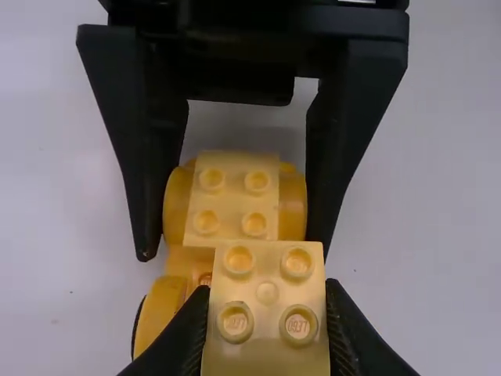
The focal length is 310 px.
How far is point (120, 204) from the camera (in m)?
0.150
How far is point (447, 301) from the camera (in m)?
0.133
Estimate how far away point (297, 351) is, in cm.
7.8
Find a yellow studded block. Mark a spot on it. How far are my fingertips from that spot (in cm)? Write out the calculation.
Where the fingertips would meet: at (258, 302), depth: about 9.5 cm
Yellow studded block: at (267, 324), depth: about 8.1 cm
Ahead = object depth - fingertip depth = 8.1 - 9.5 = -1.4 cm
Right of the fingertips: about 0.2 cm
Down from the fingertips: about 0.1 cm
Distance = sqrt(ahead^2 + right^2 + down^2) = sqrt((-1.4)^2 + 0.2^2 + 0.1^2) = 1.4 cm
